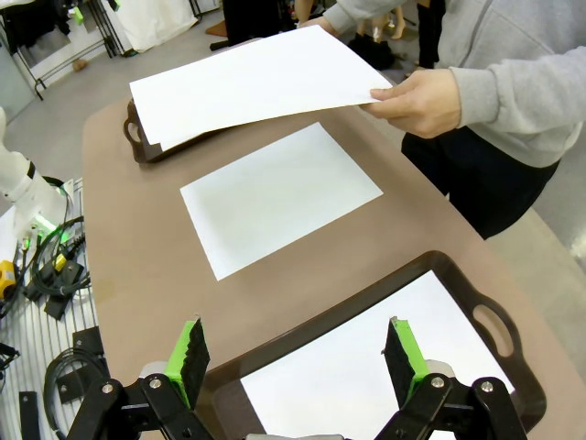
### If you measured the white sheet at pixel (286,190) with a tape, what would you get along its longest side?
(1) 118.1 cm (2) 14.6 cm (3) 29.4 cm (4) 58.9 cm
(3) 29.4 cm

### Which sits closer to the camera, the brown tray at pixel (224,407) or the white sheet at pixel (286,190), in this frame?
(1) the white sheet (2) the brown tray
(2) the brown tray

